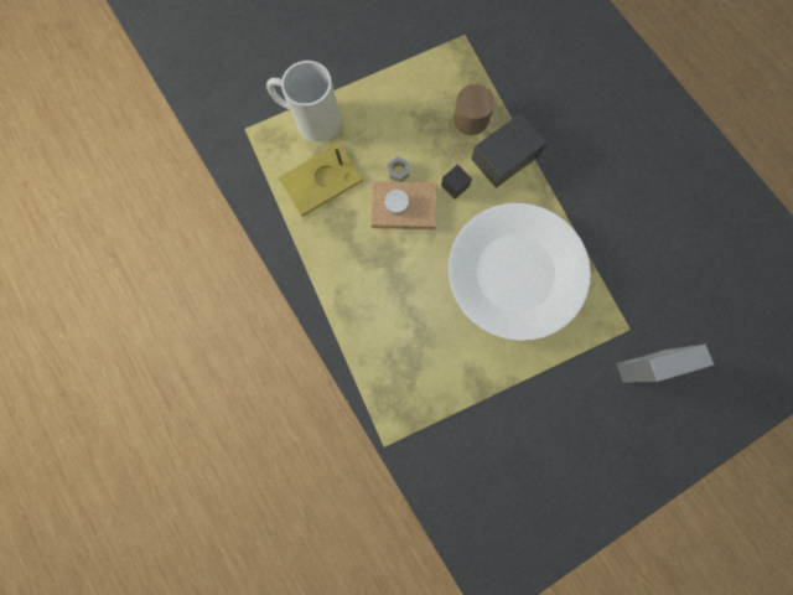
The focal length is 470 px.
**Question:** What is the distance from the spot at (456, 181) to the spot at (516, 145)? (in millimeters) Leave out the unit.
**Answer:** 103

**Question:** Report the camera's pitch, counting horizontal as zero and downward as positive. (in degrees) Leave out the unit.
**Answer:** 79

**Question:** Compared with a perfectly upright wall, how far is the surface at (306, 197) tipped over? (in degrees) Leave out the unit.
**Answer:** 90

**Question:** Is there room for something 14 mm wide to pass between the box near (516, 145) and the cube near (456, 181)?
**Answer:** Yes

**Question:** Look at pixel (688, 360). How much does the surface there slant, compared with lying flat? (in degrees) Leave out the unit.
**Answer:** 0

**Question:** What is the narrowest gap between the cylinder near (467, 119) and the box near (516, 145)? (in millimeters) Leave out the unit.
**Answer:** 25

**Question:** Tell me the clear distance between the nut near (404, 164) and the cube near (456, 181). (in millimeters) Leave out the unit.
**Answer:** 51

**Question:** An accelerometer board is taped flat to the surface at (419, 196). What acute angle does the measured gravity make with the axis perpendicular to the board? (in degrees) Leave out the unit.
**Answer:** 0

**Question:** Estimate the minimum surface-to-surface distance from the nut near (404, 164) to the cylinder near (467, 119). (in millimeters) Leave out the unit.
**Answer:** 101

